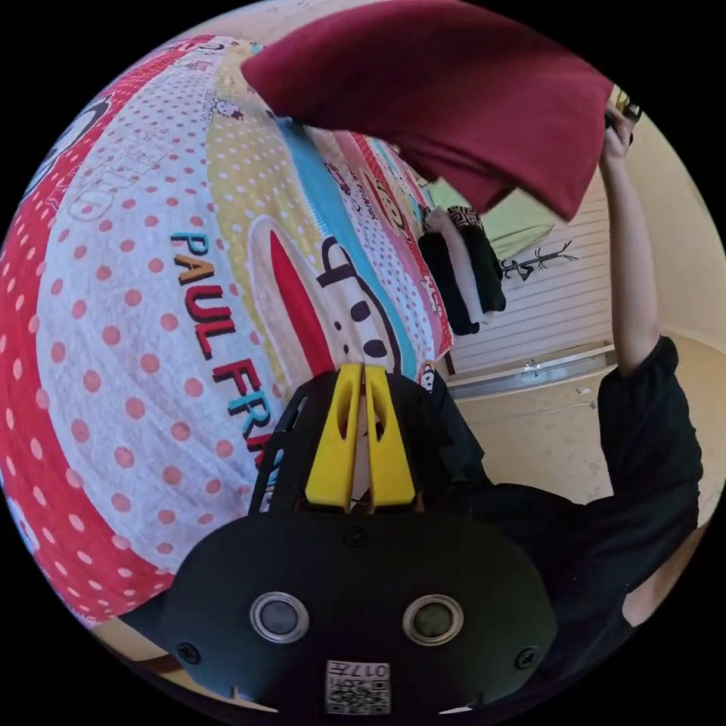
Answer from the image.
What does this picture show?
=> A fisheye view from a gripper shows a person in dark clothing holding up a piece of fabric beside a bed with a cartoon-print cover.
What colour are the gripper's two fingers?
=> Bright yellow
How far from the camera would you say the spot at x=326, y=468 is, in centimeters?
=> 6.9
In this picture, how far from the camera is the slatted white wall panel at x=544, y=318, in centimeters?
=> 182.2
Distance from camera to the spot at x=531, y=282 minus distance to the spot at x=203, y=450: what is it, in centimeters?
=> 169.9
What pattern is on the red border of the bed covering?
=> It has a pattern of light polka dots.
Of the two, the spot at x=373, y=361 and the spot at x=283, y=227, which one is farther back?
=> spot at x=373, y=361
